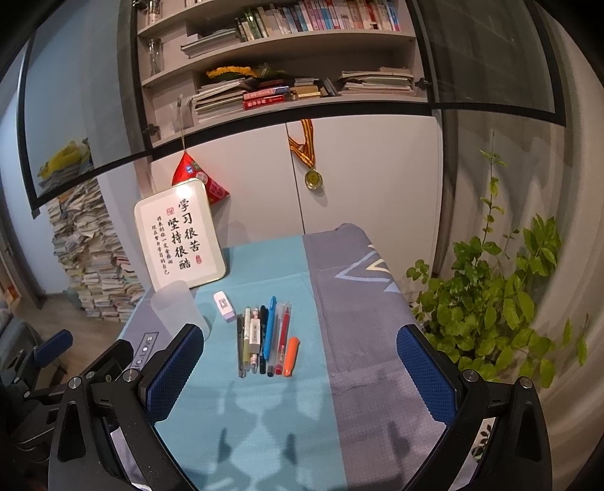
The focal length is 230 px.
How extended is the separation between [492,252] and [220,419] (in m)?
0.625

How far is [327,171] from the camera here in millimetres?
714

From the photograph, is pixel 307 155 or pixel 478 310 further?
pixel 307 155

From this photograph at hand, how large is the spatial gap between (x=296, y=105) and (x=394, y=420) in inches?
31.00

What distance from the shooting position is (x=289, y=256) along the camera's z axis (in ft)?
1.807

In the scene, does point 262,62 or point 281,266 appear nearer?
point 281,266

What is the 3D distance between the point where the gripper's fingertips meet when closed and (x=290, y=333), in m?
0.240

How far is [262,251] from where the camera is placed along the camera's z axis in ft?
1.943

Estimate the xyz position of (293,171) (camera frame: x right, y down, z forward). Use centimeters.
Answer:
(-2.2, -28.0, 71.6)

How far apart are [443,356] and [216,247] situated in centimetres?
49.9

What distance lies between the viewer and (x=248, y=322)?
37.3cm

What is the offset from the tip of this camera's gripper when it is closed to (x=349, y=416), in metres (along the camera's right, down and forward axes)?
(0.056, 0.149, 0.093)

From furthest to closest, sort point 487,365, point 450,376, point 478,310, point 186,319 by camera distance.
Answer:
point 478,310
point 487,365
point 186,319
point 450,376

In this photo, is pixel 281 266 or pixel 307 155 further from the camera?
pixel 307 155

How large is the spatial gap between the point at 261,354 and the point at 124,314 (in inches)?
53.71

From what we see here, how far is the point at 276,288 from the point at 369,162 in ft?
1.710

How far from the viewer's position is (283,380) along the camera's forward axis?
0.282 m

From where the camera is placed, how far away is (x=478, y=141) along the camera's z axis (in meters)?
0.533

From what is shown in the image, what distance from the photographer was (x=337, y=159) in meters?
0.694

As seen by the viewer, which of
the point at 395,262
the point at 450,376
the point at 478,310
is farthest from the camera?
the point at 395,262

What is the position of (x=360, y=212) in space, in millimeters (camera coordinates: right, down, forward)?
(212, -159, 789)

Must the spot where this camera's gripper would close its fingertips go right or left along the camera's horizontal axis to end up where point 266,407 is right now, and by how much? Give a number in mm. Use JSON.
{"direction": "left", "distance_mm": 44}

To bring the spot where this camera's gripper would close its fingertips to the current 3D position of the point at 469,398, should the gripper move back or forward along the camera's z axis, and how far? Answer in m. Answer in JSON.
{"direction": "back", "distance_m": 0.079}

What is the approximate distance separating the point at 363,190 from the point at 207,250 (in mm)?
534

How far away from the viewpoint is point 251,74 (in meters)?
0.642

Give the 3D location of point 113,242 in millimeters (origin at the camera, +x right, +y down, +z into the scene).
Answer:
(-920, -78, 872)

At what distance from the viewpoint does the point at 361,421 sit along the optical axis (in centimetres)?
21.4
